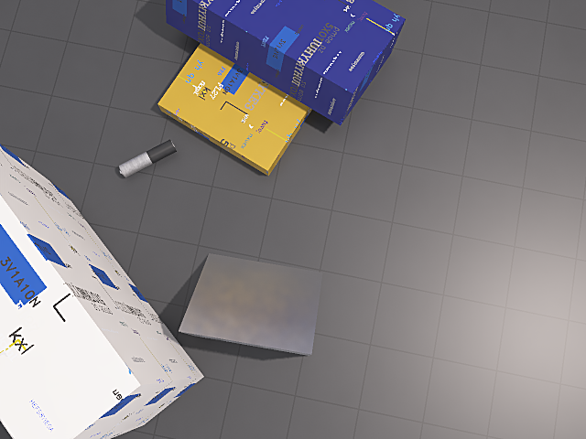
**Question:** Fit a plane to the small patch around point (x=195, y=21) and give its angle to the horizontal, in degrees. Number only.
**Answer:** 74

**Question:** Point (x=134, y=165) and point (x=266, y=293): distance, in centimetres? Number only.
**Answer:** 14.1

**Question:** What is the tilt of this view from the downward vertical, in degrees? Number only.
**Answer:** 12

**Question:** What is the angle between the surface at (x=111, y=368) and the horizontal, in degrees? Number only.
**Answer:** 0

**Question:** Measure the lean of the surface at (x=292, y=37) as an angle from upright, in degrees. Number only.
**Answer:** 74

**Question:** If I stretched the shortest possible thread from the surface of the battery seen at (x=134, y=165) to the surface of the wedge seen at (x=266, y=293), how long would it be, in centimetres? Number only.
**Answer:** 8.1

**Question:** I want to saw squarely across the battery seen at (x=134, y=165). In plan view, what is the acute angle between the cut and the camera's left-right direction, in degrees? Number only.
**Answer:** 61

